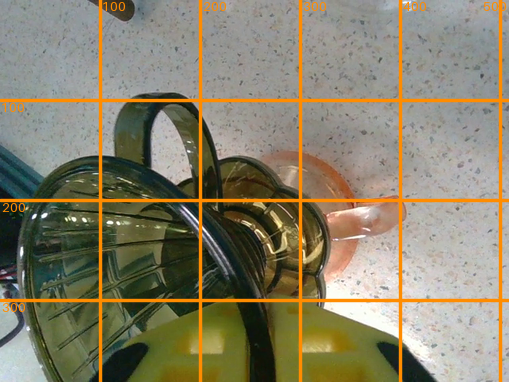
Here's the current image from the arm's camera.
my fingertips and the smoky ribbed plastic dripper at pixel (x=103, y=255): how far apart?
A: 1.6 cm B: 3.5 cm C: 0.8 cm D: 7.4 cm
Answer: D
